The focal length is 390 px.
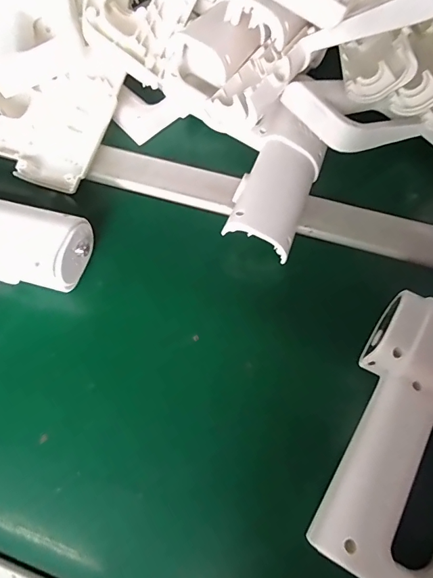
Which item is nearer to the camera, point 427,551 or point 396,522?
point 396,522

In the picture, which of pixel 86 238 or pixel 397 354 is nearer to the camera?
pixel 397 354

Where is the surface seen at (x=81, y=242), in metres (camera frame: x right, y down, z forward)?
(-0.116, -0.041, 0.338)

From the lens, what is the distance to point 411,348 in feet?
0.87

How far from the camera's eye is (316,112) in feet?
1.12

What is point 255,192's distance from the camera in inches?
13.49

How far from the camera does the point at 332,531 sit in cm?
23.0

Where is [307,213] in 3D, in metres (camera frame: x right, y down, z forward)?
(0.087, -0.074, 0.371)

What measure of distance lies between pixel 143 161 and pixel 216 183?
0.08m

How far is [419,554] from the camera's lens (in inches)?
10.14

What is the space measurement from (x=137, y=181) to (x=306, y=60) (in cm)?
20.5

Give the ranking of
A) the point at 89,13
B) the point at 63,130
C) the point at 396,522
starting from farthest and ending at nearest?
the point at 63,130, the point at 89,13, the point at 396,522

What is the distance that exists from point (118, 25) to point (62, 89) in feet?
0.31

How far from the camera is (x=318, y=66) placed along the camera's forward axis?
43.6cm

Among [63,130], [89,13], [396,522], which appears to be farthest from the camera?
[63,130]

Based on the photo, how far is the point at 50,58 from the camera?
37.3 cm

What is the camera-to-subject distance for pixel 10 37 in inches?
15.04

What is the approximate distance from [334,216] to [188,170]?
154 mm

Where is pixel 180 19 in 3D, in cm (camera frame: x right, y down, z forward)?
(-3.5, -26.8, 37.0)

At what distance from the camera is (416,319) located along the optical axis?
268mm

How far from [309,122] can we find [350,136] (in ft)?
0.13

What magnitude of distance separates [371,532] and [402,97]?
0.34 meters

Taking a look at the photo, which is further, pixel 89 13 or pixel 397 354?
pixel 89 13
